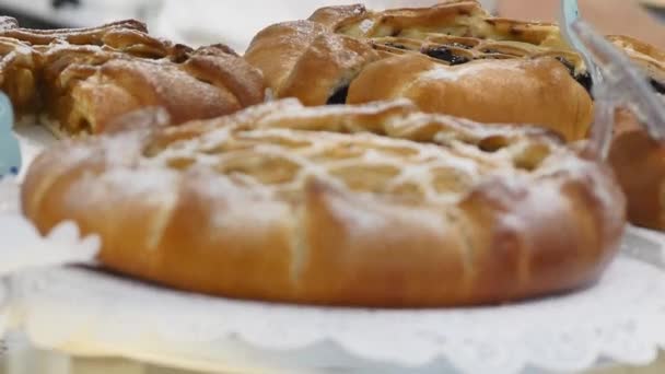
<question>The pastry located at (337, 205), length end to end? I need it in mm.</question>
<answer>280 mm</answer>
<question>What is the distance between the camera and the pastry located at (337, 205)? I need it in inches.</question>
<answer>26.0 in</answer>
